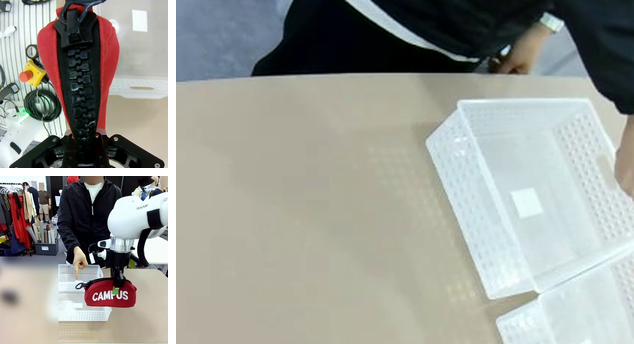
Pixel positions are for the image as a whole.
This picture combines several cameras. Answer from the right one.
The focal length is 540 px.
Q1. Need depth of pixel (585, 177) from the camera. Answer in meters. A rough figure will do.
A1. 0.76 m.

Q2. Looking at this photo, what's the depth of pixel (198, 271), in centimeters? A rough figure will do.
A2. 40 cm.

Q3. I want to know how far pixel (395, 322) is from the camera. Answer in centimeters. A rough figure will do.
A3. 49 cm.

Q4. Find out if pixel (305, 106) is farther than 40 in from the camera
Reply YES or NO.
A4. NO.

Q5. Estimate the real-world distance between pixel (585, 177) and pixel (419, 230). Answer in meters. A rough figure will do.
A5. 0.33 m.

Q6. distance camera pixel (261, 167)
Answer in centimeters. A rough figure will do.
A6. 48 cm.

